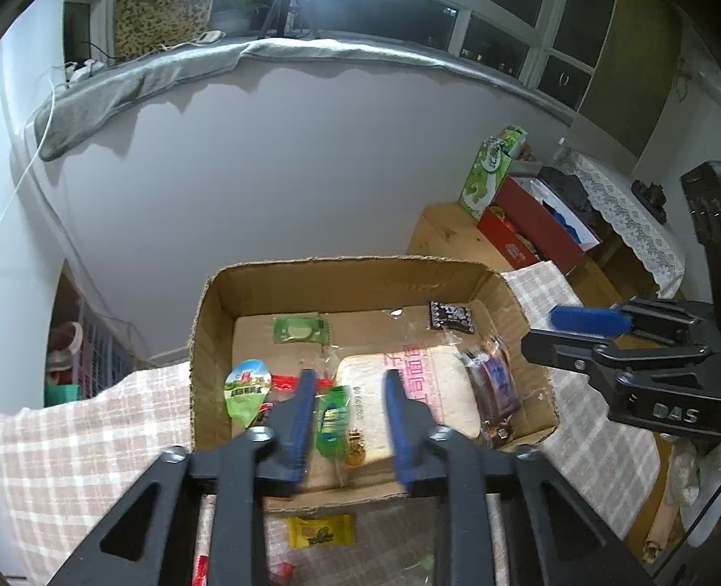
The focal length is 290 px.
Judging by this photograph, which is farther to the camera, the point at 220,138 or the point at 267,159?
the point at 267,159

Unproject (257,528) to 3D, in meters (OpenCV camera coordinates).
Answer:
(-0.022, 0.052, 0.046)

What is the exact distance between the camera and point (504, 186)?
2.368ft

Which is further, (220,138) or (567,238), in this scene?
(567,238)

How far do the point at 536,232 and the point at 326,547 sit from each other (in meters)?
0.808

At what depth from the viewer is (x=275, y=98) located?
16.74 inches

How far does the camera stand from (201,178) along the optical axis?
47.7 centimetres

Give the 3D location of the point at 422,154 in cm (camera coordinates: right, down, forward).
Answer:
(16.0, -35.5, 67.9)

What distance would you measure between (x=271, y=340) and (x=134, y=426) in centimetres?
14.8

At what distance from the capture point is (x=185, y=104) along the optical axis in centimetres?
35.0

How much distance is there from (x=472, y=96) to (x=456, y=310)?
622 mm

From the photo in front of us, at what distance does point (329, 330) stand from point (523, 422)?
0.196 metres

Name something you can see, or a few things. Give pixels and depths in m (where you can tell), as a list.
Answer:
- small green sachet [301, 330]: 0.246 m
- cardboard box [357, 276]: 0.246 m
- green candy [333, 421]
- checked tablecloth [71, 462]
- round green-topped packet [248, 389]: 0.189 m
- yellow candy [320, 530]: 0.153 m

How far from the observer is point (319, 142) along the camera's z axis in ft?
1.775

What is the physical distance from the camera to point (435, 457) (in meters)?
0.073

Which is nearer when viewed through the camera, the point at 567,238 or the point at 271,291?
the point at 271,291

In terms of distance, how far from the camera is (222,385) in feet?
0.640

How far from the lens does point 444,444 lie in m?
0.073
